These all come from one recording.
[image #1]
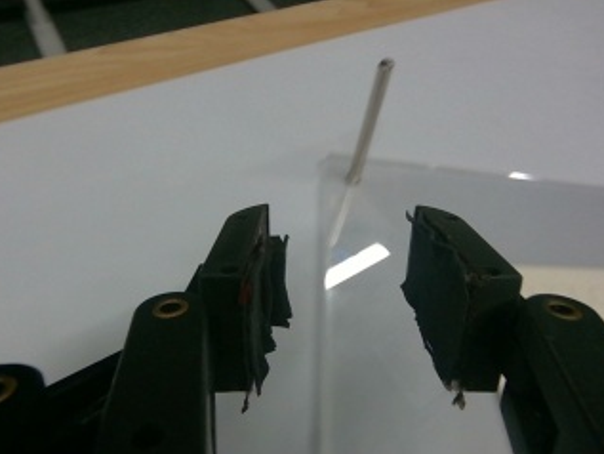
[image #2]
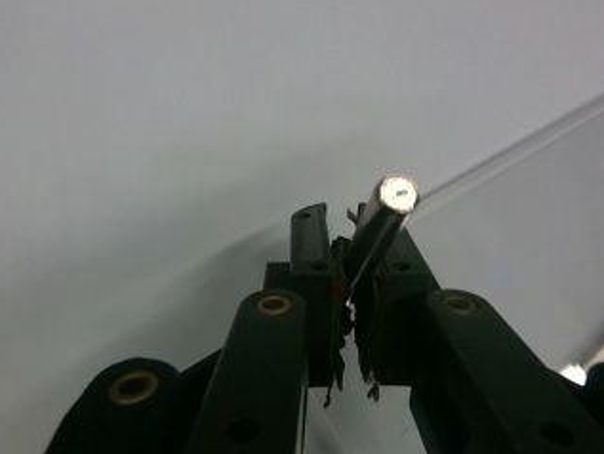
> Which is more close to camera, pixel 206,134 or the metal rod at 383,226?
metal rod at 383,226
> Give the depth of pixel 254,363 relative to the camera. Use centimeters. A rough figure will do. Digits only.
6
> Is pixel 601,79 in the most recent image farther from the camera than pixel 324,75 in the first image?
Nope.
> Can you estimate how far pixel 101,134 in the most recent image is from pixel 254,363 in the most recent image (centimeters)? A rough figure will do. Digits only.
11
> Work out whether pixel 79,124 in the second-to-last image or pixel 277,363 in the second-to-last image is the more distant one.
pixel 79,124 in the second-to-last image
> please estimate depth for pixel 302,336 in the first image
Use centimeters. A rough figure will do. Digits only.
17
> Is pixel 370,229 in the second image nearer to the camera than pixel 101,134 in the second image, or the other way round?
pixel 370,229 in the second image
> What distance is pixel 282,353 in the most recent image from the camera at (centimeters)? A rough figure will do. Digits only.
6
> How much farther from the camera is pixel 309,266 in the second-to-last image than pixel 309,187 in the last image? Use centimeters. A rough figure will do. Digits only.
5
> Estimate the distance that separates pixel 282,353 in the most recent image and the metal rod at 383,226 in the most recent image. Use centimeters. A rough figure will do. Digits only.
3
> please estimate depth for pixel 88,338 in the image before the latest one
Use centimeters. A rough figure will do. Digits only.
16
